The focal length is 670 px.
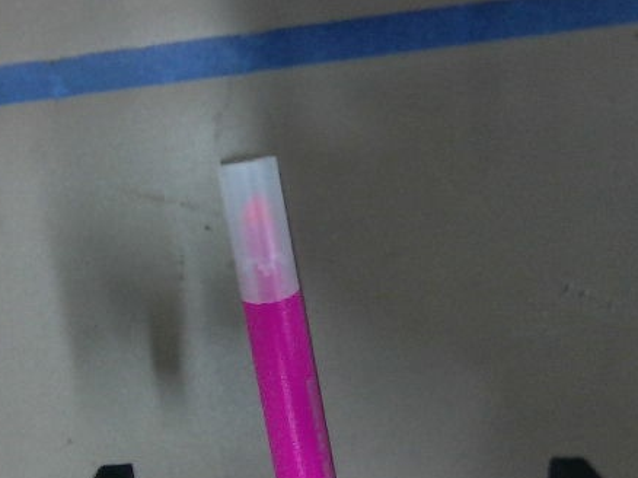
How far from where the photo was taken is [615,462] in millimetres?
192

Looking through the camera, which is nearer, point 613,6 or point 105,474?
point 105,474

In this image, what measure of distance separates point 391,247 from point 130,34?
85 millimetres

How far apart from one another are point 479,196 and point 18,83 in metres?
0.120

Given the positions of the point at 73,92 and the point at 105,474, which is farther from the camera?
the point at 73,92

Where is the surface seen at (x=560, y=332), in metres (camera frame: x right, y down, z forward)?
(0.064, 0.025, 0.183)

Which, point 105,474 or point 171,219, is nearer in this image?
point 105,474

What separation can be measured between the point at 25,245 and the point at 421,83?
0.110m

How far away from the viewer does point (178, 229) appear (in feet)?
0.570

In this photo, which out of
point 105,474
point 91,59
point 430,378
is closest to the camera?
point 105,474

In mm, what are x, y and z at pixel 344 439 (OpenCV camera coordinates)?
(7, 55, 187)

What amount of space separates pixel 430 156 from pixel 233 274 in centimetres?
5.9

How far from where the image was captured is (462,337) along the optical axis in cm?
18.2

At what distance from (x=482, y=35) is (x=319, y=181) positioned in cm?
5.4

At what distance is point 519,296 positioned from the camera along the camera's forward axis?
0.181 meters

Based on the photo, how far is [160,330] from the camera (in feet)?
0.587

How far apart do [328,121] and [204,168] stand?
0.110 feet

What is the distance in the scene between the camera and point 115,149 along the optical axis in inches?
6.65

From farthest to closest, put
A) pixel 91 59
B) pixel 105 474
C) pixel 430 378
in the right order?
pixel 430 378
pixel 91 59
pixel 105 474

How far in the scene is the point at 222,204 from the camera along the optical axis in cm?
17.3

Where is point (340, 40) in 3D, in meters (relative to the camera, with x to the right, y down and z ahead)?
(0.005, -0.049, 0.166)

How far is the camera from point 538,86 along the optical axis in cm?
17.1

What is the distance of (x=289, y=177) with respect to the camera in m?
0.172
